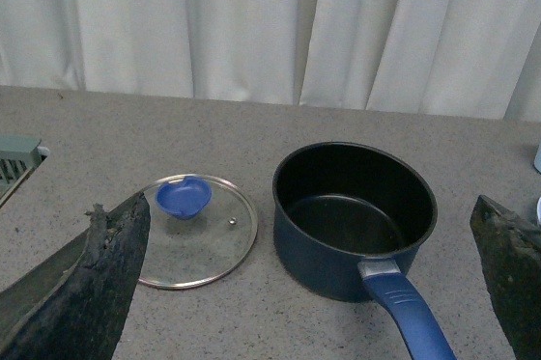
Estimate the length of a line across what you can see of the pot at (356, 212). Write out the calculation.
Real span ≈ 13.9 cm
Opposite edges: (283, 265), (418, 248)
Span in pixels = sqrt((418 - 283)^2 + (265 - 248)^2) = 136 px
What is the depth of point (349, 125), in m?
0.671
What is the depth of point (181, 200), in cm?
42.7
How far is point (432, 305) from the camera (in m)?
0.391
